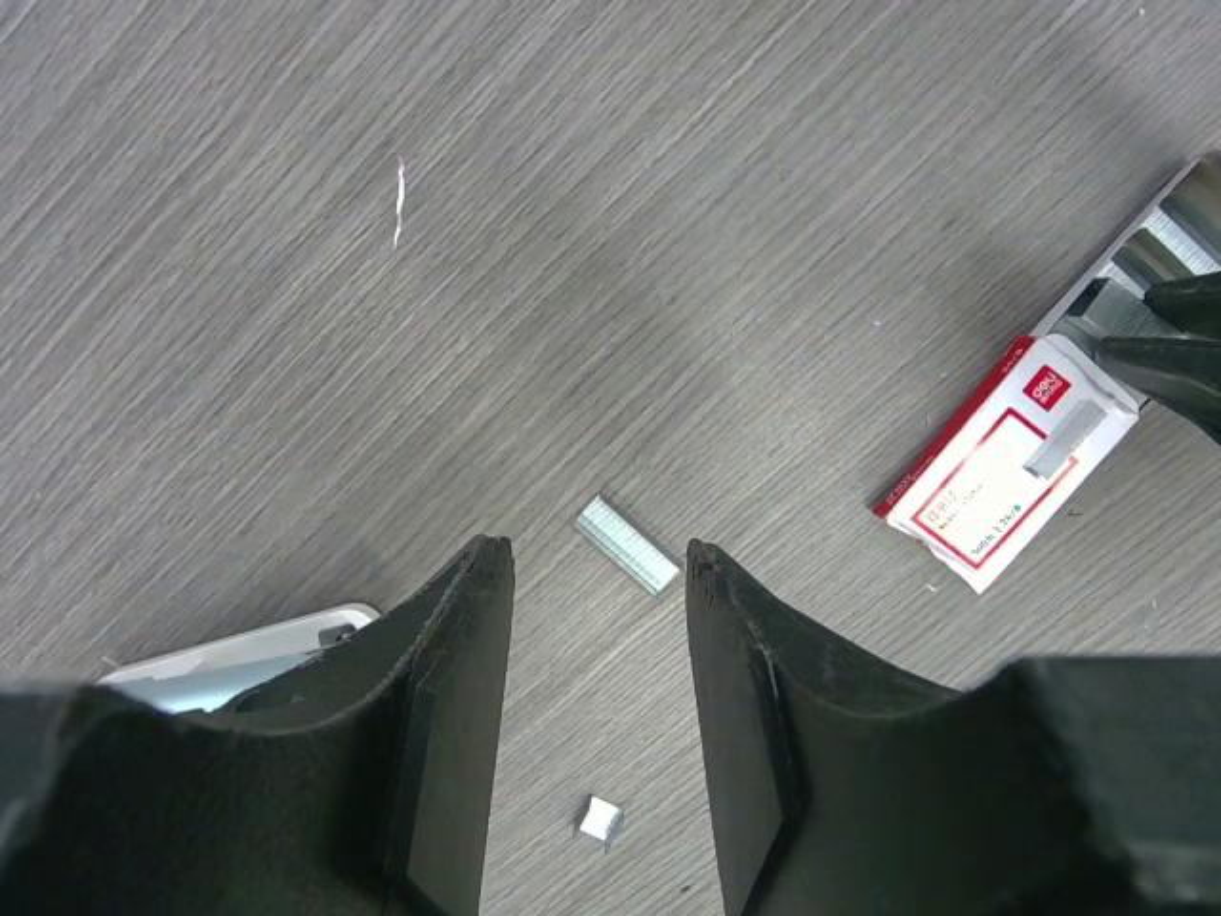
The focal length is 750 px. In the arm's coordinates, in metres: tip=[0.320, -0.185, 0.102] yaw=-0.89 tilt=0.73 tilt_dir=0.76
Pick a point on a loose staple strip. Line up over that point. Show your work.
Loose staple strip: pixel (628, 544)
Where the gripper would land: (617, 479)
Error right in the image ≈ 0.004 m
Error up in the image ≈ -0.021 m
Image right, in the arm's axes = (cos(yaw), sin(yaw)) = (cos(-0.89), sin(-0.89)) = (0.629, -0.777)
Image up, in the arm's axes = (-sin(yaw), cos(yaw)) = (0.777, 0.629)
Move = error right × image right + error up × image up = 0.004 × (0.629, -0.777) + (-0.021) × (0.777, 0.629) = (-0.014, -0.016) m
New position = tip + move = (0.320, -0.185) + (-0.014, -0.016) = (0.306, -0.201) m
Distance to move = √((-0.014)² + (-0.016)²) = 0.021 m
Already lined up (within 0.02 m)? 0.021 ≥ 0.02, so no
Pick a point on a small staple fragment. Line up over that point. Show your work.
Small staple fragment: pixel (596, 819)
Where the gripper would land: (617, 479)
Error right in the image ≈ -0.007 m
Error up in the image ≈ -0.120 m
Image right, in the arm's axes = (cos(yaw), sin(yaw)) = (cos(-0.89), sin(-0.89)) = (0.629, -0.777)
Image up, in the arm's axes = (-sin(yaw), cos(yaw)) = (0.777, 0.629)
Move = error right × image right + error up × image up = -0.007 × (0.629, -0.777) + (-0.120) × (0.777, 0.629) = (-0.098, -0.070) m
New position = tip + move = (0.320, -0.185) + (-0.098, -0.070) = (0.222, -0.255) m
Distance to move = √((-0.098)² + (-0.070)²) = 0.120 m
Already lined up (within 0.02 m)? 0.120 ≥ 0.02, so no
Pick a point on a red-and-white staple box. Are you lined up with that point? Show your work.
Red-and-white staple box: pixel (1002, 468)
Where the gripper would land: (617, 479)
Error right in the image ≈ 0.112 m
Error up in the image ≈ 0.007 m
Image right, in the arm's axes = (cos(yaw), sin(yaw)) = (cos(-0.89), sin(-0.89)) = (0.629, -0.777)
Image up, in the arm's axes = (-sin(yaw), cos(yaw)) = (0.777, 0.629)
Move = error right × image right + error up × image up = 0.112 × (0.629, -0.777) + 0.007 × (0.777, 0.629) = (0.076, -0.083) m
New position = tip + move = (0.320, -0.185) + (0.076, -0.083) = (0.396, -0.268) m
Distance to move = √(0.076² + (-0.083)²) = 0.113 m
Lined up (within 0.02 m)? 0.113 ≥ 0.02, so no
